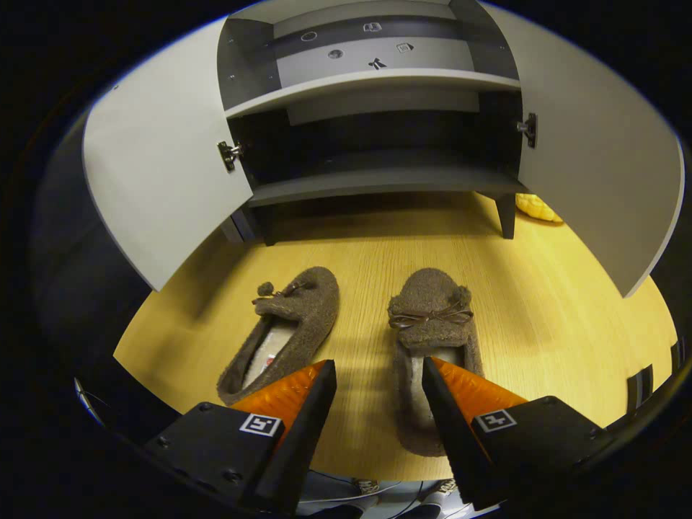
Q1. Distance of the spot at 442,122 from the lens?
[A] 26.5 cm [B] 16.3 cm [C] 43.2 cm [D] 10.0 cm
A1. [C] 43.2 cm

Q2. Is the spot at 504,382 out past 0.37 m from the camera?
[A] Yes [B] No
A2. [B] No

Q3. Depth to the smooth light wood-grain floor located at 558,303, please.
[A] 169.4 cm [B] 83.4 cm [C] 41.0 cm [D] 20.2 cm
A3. [D] 20.2 cm

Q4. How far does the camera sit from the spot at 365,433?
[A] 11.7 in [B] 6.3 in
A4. [B] 6.3 in

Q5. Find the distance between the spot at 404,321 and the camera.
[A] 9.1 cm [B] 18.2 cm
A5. [B] 18.2 cm

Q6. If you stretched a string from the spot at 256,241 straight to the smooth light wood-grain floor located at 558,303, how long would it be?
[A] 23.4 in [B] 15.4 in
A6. [A] 23.4 in

